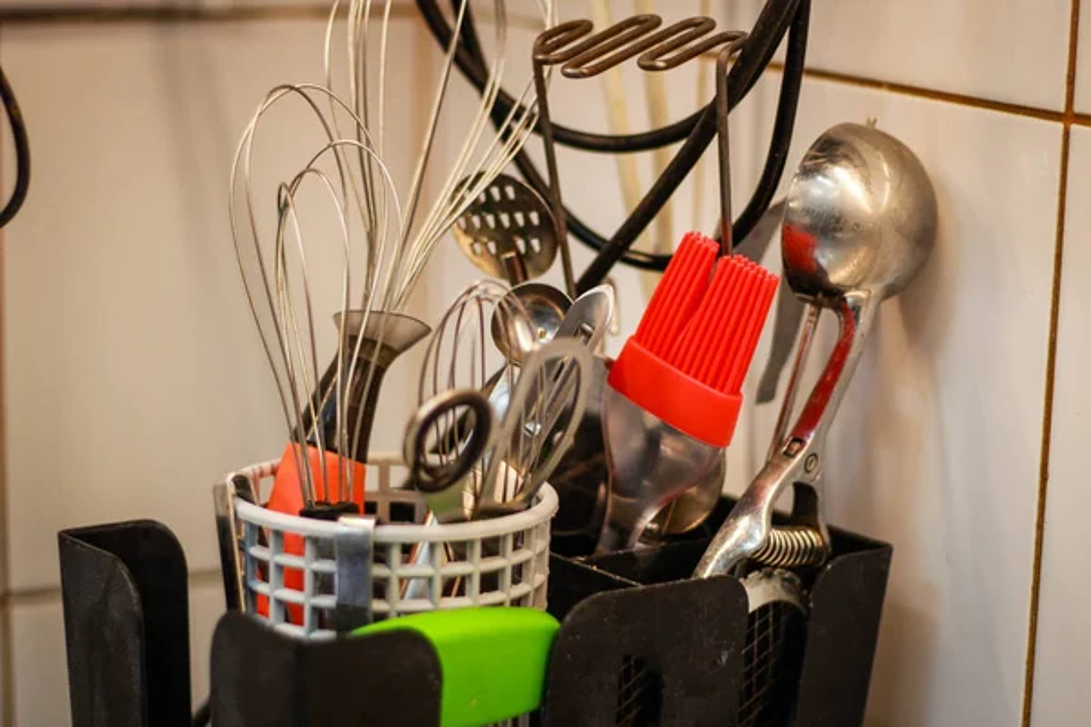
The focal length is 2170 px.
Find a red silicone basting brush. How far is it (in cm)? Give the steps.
Pixel: (680, 382)
Opposite edges: (615, 549), (731, 255)
Apparent size = √((731 − 615)² + (549 − 255)²) = 316 px
True size ≈ 11.5 cm
Distance from the camera = focal length × true size ÷ apparent size = 2170 × 11.5 ÷ 316 = 79.0 cm
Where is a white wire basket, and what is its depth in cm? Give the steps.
Pixel: (373, 557)
Opposite edges: (220, 553), (548, 560)
Apparent size = √((548 − 220)² + (560 − 553)²) = 328 px
True size ≈ 11.1 cm
Distance from the camera = focal length × true size ÷ apparent size = 2170 × 11.1 ÷ 328 = 73.4 cm
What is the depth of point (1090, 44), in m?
0.768
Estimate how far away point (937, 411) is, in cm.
84.2
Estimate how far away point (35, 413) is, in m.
1.025
